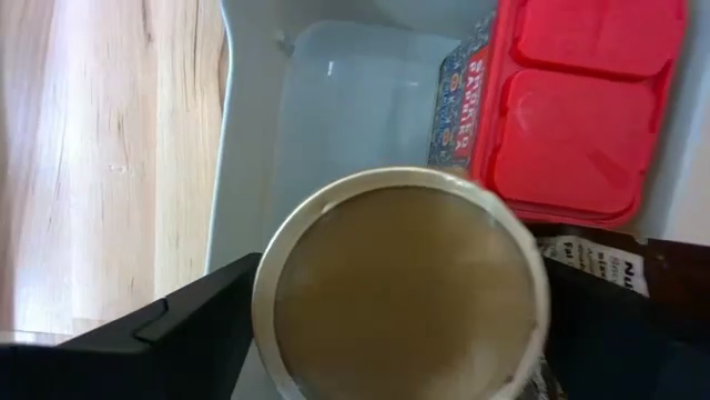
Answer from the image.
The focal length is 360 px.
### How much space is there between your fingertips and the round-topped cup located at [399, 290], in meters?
0.031

